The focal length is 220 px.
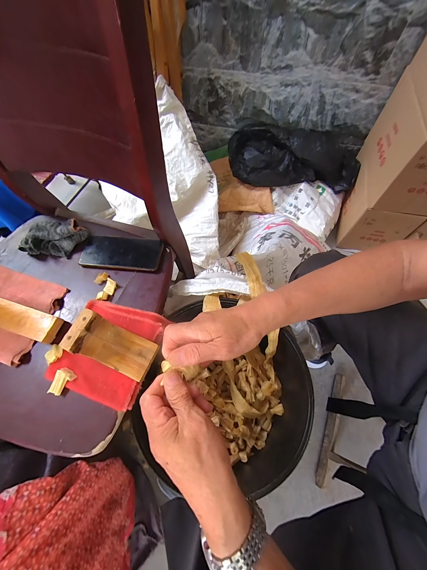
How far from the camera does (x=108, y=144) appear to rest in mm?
323

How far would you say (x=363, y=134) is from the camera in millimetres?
923

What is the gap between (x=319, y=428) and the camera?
669 millimetres

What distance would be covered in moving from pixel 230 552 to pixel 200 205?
2.500 feet

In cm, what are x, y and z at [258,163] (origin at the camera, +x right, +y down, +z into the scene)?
(18.2, -49.4, 87.7)

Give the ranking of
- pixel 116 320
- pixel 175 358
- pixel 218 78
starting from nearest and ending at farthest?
pixel 175 358, pixel 116 320, pixel 218 78

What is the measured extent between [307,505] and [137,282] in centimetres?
75.2

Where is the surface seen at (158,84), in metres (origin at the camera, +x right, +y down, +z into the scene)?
(-0.166, -0.603, 0.650)

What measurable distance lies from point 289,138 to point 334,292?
85.0 cm

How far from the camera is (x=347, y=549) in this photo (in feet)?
0.955

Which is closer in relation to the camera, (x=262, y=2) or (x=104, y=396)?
(x=104, y=396)

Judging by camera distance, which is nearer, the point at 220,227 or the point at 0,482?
the point at 0,482

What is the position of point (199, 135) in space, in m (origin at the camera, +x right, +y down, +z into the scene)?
(-0.069, -0.714, 1.033)

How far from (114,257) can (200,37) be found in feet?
2.675

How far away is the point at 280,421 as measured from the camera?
51.3 centimetres

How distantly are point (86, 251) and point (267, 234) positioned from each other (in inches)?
18.90

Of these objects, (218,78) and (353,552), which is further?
(218,78)

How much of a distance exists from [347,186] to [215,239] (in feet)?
2.175

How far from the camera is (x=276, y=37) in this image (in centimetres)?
69.2

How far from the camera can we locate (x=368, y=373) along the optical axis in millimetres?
384

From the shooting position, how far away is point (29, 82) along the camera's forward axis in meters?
0.295

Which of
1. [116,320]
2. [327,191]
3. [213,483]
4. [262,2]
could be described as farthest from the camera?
[327,191]

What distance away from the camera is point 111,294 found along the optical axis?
1.358 feet
